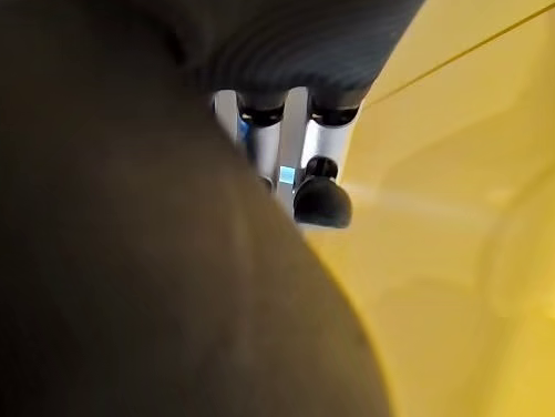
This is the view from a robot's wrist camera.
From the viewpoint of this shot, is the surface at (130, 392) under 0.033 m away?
No.
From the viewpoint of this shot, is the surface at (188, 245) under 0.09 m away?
Yes.
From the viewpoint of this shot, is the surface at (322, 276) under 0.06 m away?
No.
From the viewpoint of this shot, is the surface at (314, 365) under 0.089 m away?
Yes.
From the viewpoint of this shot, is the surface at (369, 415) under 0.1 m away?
Yes.
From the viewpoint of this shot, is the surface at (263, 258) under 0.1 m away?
Yes.
